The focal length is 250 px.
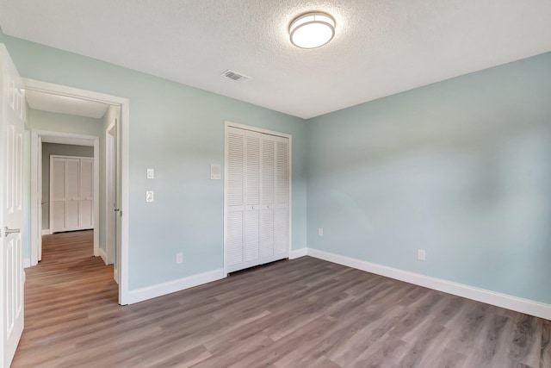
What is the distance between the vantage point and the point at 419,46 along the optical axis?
2188mm

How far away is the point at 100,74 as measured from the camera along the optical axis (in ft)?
8.01

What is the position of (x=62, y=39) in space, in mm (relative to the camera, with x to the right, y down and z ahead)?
(-1815, -1232, 2096)

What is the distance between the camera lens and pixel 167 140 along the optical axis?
288 centimetres

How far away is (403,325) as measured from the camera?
2.22 metres

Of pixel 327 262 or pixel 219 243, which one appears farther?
pixel 327 262

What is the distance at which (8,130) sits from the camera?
1.64m

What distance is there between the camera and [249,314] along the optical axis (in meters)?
2.41

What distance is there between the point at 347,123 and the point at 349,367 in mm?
3193

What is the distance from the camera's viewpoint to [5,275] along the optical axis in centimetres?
159

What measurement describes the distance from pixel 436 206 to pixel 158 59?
11.3 ft

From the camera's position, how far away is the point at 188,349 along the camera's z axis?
189cm

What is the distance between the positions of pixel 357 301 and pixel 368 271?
974 mm

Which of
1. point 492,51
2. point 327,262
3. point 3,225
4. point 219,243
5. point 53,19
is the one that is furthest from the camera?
point 327,262

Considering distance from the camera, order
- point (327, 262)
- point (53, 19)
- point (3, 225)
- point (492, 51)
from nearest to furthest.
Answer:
point (3, 225)
point (53, 19)
point (492, 51)
point (327, 262)

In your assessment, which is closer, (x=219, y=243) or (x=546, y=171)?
(x=546, y=171)

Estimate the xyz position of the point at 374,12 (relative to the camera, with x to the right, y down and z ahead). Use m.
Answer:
(0.71, -1.23, 1.76)

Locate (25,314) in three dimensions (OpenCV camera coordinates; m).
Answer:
(-2.41, 1.25, 2.37)

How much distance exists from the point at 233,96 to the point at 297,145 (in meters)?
1.49

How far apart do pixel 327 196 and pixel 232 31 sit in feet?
9.48

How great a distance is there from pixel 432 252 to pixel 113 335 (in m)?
3.42

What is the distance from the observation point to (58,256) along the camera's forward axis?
4363 mm

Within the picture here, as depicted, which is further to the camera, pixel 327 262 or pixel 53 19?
pixel 327 262
